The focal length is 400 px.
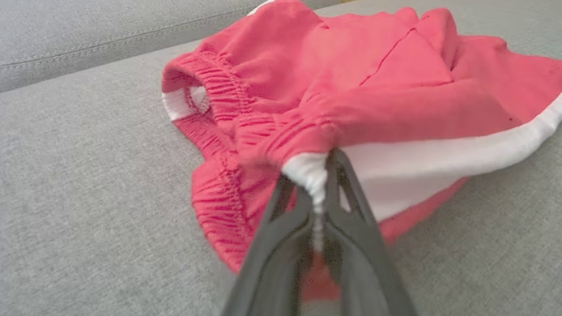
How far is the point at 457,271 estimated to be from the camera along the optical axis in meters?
0.160

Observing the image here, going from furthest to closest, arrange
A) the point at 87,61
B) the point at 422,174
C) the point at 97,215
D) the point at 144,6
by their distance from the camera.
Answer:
1. the point at 144,6
2. the point at 87,61
3. the point at 97,215
4. the point at 422,174

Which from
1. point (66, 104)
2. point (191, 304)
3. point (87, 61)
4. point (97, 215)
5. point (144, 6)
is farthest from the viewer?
point (144, 6)

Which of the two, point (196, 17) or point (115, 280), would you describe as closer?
point (115, 280)

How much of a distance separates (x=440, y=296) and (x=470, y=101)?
79 millimetres

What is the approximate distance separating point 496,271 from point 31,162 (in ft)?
0.768

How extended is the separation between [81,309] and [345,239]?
12.1cm

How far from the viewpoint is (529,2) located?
457 millimetres

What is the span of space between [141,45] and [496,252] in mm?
452

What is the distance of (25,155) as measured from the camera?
0.225 m

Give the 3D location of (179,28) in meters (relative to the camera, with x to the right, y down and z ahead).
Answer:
(-0.130, -0.167, 0.512)

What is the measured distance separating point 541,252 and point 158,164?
188 mm

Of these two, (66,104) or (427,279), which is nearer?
(427,279)

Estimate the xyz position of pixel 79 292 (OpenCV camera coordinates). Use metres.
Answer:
(-0.075, 0.051, 0.158)

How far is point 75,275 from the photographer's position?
0.535 feet

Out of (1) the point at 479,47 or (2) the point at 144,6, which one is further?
(2) the point at 144,6

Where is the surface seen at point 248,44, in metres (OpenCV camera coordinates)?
(-0.018, -0.064, 0.221)

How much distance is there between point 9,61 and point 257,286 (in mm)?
480

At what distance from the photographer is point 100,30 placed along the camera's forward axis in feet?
1.555

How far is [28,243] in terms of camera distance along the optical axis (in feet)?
0.579

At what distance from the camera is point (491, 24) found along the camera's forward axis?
0.394m

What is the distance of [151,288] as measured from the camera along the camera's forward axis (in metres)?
0.158

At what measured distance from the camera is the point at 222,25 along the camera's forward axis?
0.543m
